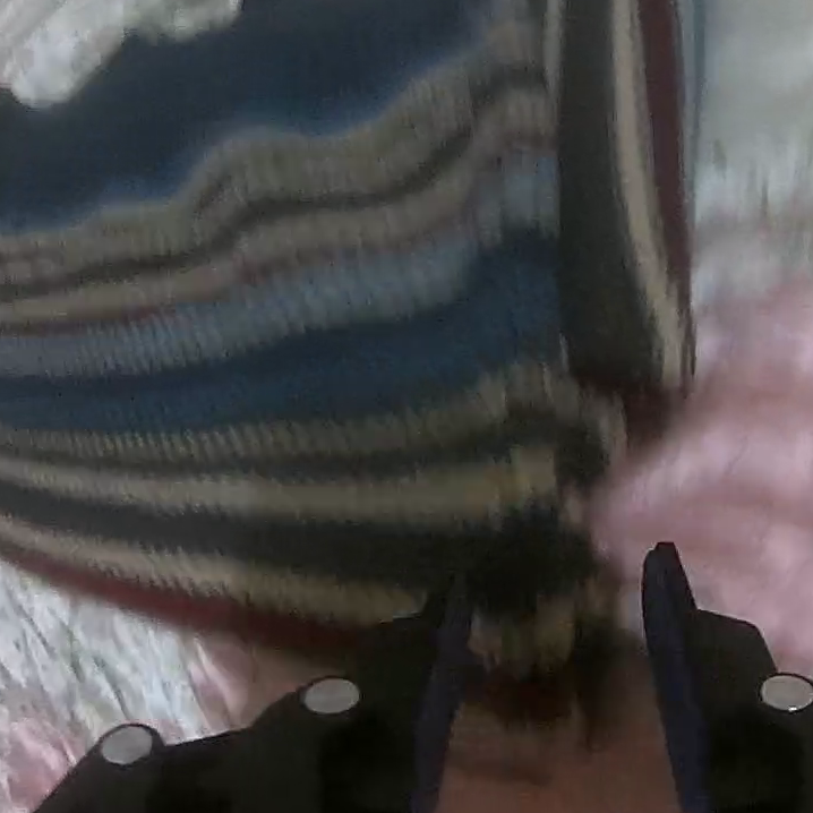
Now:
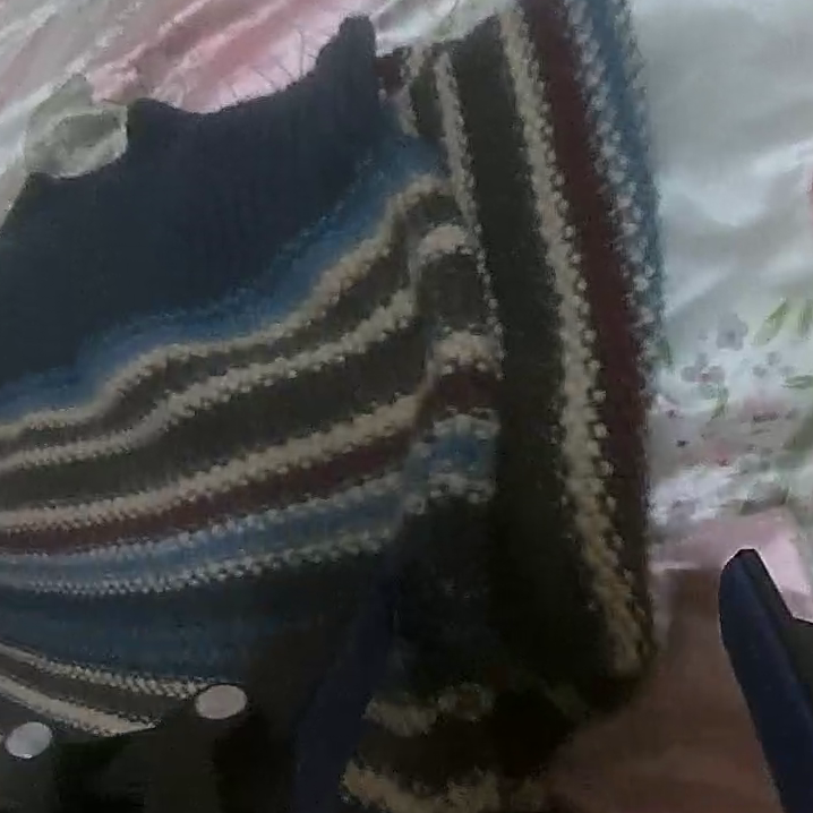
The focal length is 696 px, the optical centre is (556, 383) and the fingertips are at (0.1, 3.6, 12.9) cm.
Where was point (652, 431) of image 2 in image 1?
[707, 211]
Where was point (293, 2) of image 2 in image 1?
out of view
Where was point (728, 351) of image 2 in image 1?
[772, 154]
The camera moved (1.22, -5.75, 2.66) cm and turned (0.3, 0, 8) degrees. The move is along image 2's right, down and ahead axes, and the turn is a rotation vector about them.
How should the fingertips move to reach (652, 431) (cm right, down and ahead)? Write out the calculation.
Same point in image 1: (707, 211)
Lens distortion: small
Without the rotation = (707, 211) rotated by (-0.3, 0, -8) degrees = (682, 196)
Parallax in y = 196 - 431 = -235 px
Pixels from centre = 196 - 383 = -187 px
Depth = (focal length * move down - pixels from centre * move ahead) / parallax = (696 * (-5.75) - (-187) * 2.66) / (-235) = (-4002 - (-497.42)) / (-235) = -3504.58 / (-235) = 14.9 cm
Right of the camera = (x - centre x) * depth / focal length = (652 - 556) * 14.9 / 696 = 2.1 cm
Down from the camera = (y - centre y) * depth / focal length = (431 - 383) * 14.9 / 696 = 1.0 cm
From the fingertips = (right, down, depth) - fingertips = (2.1, 1.0, 14.9) - (0.1, 3.6, 12.9) = (2.0, -2.6, 2.0) cm
Between the fingers? no
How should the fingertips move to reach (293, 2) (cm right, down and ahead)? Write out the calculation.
Same point in image 1: out of view, so can't triangulate
Estimated depth: about 25.6 cm
Right of the camera: about -11.5 cm
Down from the camera: about -16.7 cm
From the fingertips = (right, down, depth) - fingertips = (-11.5, -16.7, 25.6) - (0.1, 3.6, 12.9) = (-11.6, -20.3, 12.7) cm
Between the fingers? no
